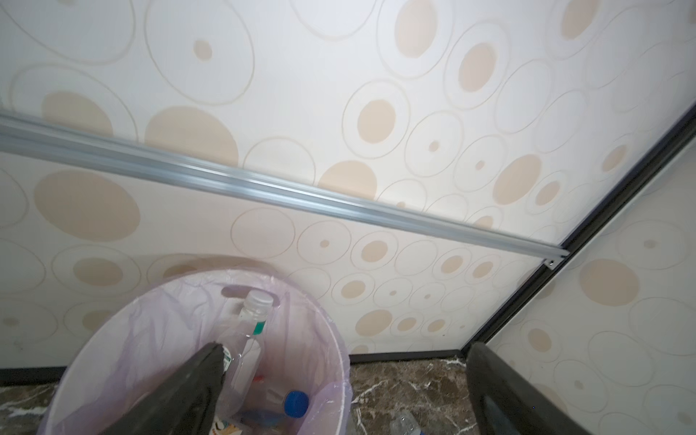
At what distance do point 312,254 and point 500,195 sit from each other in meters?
0.403

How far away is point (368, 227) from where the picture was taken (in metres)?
0.468

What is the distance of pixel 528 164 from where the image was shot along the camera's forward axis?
476 mm

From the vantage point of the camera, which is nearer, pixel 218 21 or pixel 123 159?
pixel 218 21

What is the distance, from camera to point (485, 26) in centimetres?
32.1

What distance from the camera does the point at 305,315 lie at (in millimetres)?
369

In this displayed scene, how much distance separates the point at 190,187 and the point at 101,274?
221 mm

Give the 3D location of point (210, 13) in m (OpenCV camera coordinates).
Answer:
(-0.139, -0.198, 0.252)

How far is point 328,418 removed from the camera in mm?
254

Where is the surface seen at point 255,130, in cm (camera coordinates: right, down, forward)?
(-11.9, -10.9, 32.3)

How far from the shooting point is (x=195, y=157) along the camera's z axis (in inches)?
12.64

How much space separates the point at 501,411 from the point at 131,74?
39.2cm

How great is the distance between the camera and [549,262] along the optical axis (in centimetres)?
66.8

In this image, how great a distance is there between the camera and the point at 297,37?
11.01 inches

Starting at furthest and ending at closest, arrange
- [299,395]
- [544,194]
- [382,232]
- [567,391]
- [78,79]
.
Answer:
[567,391] > [544,194] > [382,232] > [299,395] > [78,79]

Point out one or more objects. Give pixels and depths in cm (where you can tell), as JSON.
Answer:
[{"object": "blue cap", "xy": [296, 403], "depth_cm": 35.4}, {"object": "clear white-capped bottle", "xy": [248, 339]}]

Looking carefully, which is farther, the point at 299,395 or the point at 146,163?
the point at 299,395

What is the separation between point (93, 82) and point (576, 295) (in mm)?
999
